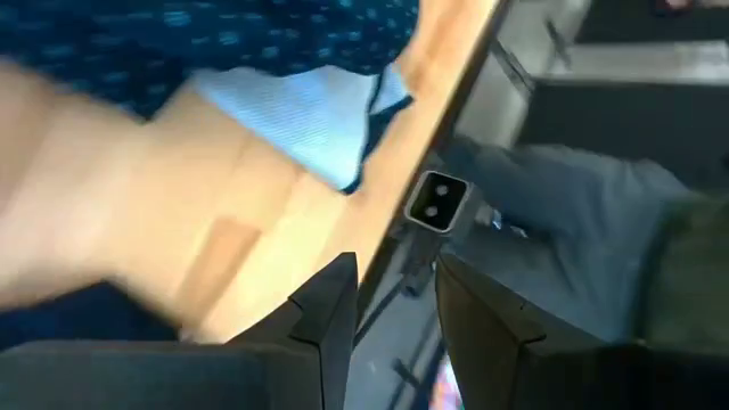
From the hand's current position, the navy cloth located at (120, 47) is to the left.
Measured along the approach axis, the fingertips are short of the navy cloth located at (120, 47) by 73 mm.
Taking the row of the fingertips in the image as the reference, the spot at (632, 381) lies below it.
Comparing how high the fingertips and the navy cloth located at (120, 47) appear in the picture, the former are lower.
